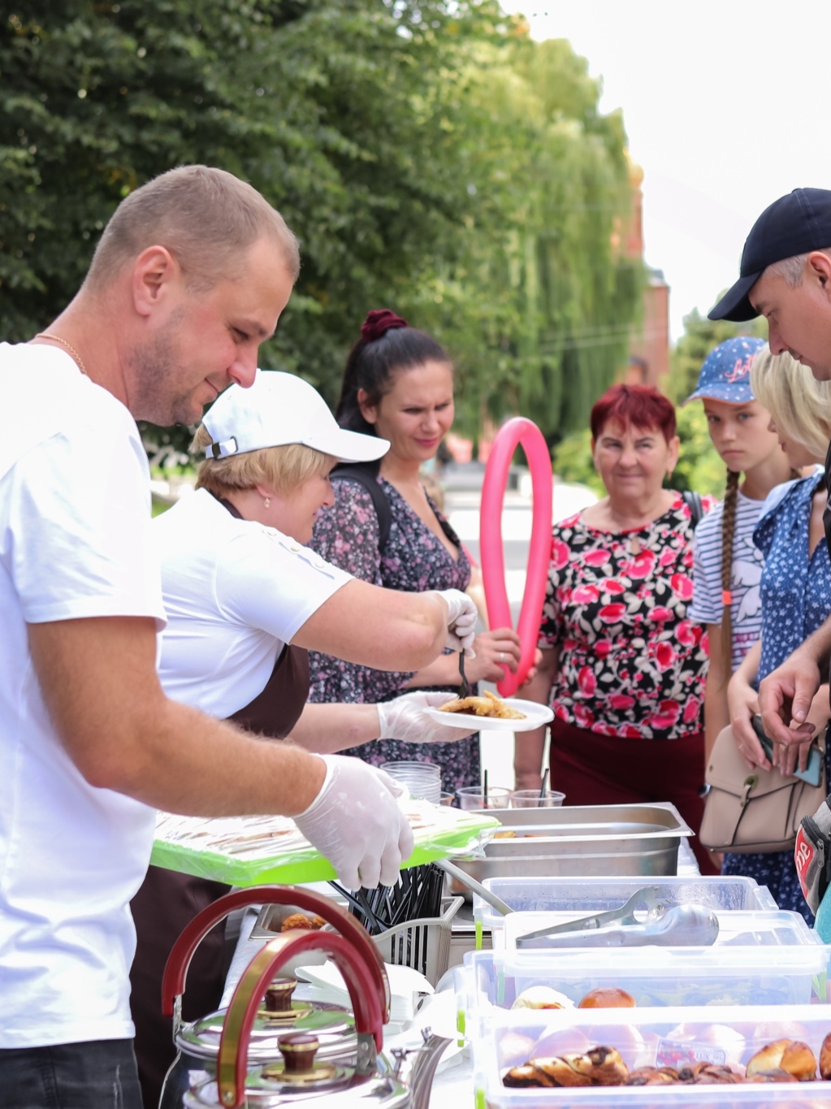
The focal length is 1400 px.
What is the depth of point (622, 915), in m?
1.962
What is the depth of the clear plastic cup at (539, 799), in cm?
293.6
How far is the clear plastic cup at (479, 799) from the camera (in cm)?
282.8
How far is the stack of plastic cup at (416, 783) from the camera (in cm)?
278.3
